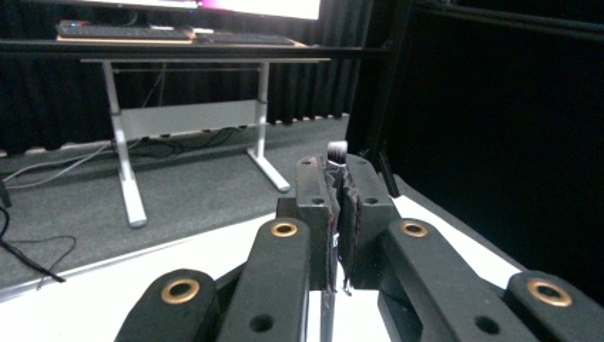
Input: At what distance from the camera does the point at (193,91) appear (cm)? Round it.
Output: 186
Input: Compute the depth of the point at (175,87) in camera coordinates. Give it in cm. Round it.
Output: 179
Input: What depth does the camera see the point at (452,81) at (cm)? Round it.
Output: 124
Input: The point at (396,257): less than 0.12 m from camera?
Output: yes
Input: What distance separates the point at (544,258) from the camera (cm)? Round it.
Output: 105
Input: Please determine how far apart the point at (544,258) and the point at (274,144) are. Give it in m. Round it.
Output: 1.57
